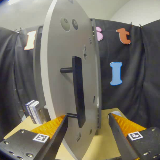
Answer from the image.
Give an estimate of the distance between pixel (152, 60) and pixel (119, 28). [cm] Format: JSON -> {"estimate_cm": 64.6}
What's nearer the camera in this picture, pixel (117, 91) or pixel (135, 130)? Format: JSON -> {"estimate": "pixel (135, 130)"}
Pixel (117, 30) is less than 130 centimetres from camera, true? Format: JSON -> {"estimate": true}
